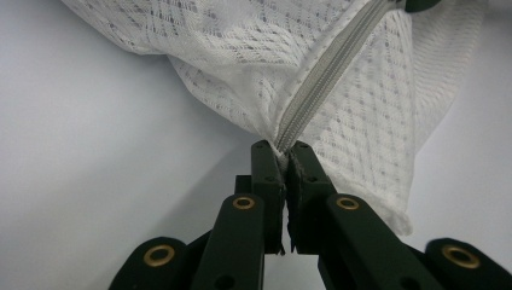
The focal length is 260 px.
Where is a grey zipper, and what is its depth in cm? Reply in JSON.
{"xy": [326, 67], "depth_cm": 10.4}
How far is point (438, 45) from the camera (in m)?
0.197
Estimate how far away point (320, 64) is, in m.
0.103
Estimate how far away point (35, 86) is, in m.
0.138
